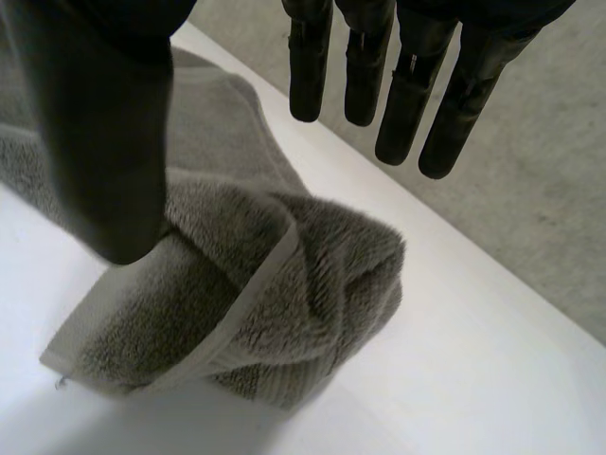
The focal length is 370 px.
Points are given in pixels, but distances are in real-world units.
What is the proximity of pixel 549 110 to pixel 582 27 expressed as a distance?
121 millimetres

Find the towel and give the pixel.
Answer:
[294,275]

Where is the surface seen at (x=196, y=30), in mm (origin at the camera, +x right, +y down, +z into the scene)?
(-243, -457, 874)

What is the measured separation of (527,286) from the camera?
26.44 inches

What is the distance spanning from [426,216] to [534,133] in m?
0.221

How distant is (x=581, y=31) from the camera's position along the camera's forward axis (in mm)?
563

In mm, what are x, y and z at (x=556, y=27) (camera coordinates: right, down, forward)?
(399, -307, 575)

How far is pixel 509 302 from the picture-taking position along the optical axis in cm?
55.2

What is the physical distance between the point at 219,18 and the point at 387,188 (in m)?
0.567

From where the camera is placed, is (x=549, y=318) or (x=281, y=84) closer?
(x=549, y=318)

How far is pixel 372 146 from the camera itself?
2.483 feet

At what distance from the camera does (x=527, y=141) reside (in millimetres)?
626

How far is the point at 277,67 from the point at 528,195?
56.2cm

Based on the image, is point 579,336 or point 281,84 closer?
point 579,336

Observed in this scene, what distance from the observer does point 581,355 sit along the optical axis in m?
0.541

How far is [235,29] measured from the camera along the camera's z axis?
84.8cm

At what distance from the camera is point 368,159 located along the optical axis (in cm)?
76.2
